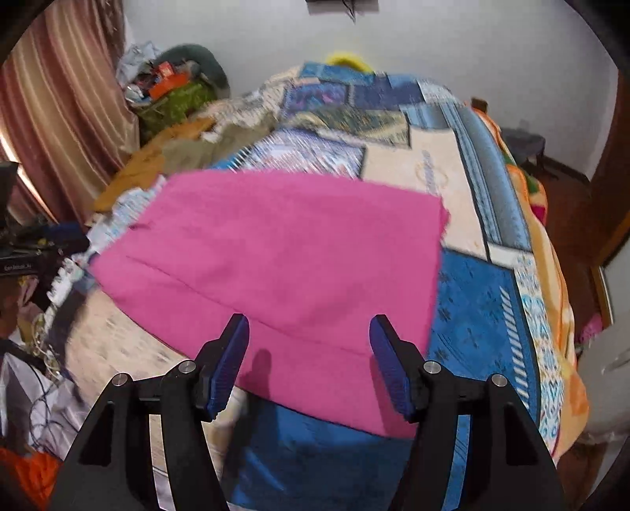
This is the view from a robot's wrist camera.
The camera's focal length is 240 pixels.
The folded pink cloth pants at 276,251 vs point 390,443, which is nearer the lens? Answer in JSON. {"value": "point 390,443"}
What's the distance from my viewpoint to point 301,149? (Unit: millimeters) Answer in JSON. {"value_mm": 334}
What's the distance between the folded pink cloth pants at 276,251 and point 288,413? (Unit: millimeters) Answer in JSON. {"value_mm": 125}
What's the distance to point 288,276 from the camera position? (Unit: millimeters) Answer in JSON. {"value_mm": 184}
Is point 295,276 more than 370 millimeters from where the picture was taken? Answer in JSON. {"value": false}
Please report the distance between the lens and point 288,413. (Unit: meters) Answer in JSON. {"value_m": 0.124}
